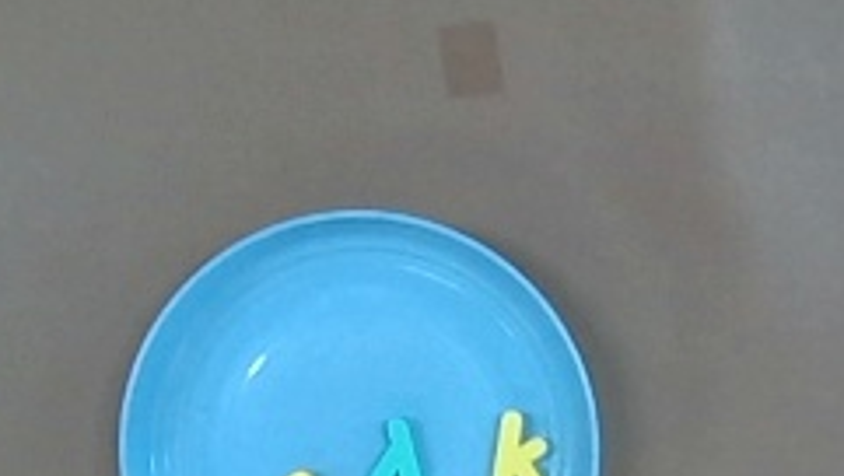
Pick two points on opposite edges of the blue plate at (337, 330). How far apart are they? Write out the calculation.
Actual span ≈ 19.6 cm
Opposite edges: (120, 449), (597, 449)
Span in the image = 597 − 120 = 477 px
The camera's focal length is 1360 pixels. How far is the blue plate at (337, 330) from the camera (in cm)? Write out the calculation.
Depth = focal length × actual span / span in the image = 1360 × 19.6 / 477 = 55.9 cm
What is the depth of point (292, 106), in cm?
57.0
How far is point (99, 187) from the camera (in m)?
0.57
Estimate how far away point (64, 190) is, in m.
0.57
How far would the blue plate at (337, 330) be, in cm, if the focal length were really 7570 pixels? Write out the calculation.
Depth = focal length × actual span / span in the image = 7570 × 19.6 / 477 = 311.1 cm
